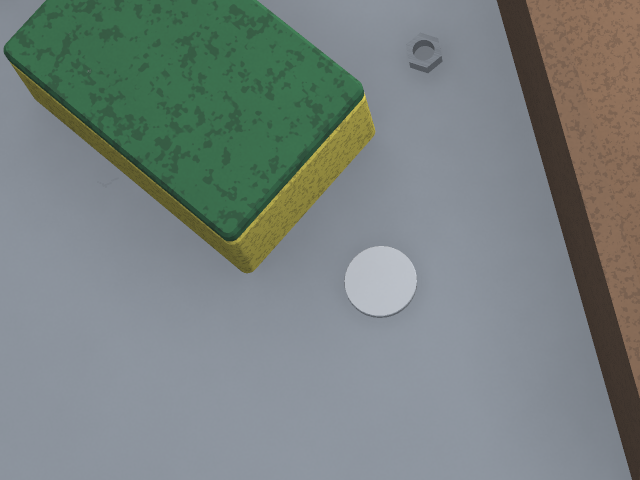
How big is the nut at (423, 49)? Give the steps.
Physical size ≈ 1.2 cm
Edges: (420, 33), (428, 72)
Size in the image = sqrt((428 - 420)^2 + (72 - 33)^2) = 40 px
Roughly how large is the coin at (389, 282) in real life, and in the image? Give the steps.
Physical size ≈ 2.1 cm
Edges: (344, 282), (416, 282)
Size in the image = 416 - 344 = 72 px
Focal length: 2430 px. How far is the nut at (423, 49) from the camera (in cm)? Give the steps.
Depth = focal length * physical size / size in the image = 2430 * 1.2 / 40 = 72.9 cm
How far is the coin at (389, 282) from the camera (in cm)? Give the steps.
Depth = focal length * physical size / size in the image = 2430 * 2.1 / 72 = 70.9 cm
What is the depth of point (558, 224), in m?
0.693
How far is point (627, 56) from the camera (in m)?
0.702
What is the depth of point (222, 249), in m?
0.688
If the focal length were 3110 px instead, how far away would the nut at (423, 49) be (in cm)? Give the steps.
Depth = focal length * physical size / size in the image = 3110 * 1.2 / 40 = 93.3 cm
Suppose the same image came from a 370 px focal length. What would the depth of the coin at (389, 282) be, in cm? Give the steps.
Depth = focal length * physical size / size in the image = 370 * 2.1 / 72 = 10.8 cm
